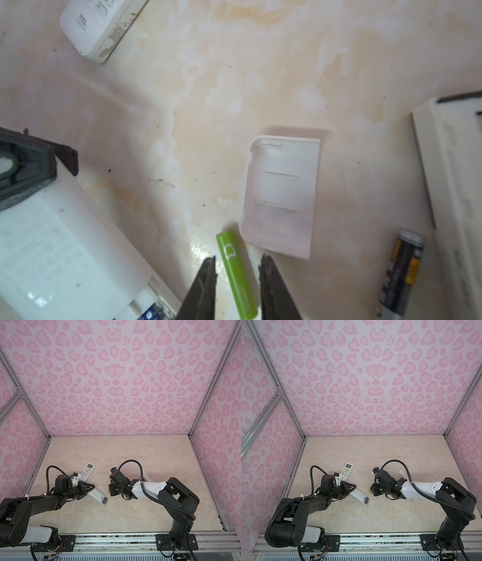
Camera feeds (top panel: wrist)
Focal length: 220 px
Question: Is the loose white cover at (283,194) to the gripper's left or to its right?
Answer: right

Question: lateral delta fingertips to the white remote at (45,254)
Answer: 9.2 centimeters left

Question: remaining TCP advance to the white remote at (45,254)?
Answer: 1.2 centimeters

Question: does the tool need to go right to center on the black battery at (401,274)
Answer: yes

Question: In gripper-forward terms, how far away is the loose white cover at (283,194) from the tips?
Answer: 3.5 centimeters

